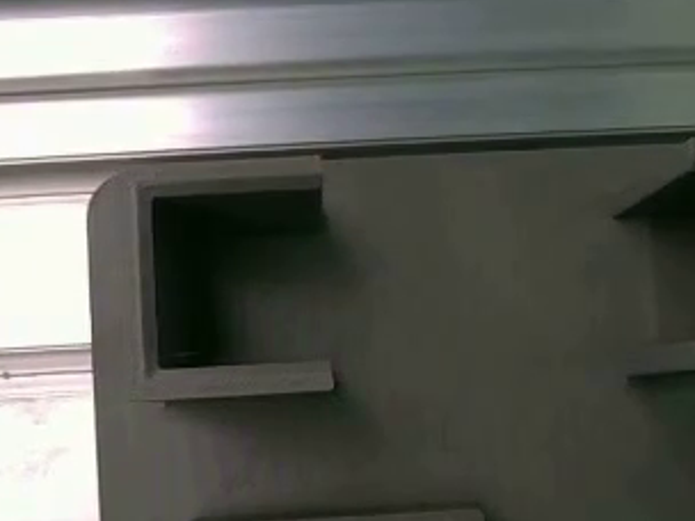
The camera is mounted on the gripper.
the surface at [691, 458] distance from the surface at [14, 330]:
143 mm
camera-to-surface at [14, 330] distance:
189 mm
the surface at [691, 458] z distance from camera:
185 mm
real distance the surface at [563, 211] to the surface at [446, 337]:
36 mm
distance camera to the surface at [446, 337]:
186 mm
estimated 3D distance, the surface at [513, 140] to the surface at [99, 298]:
93 mm
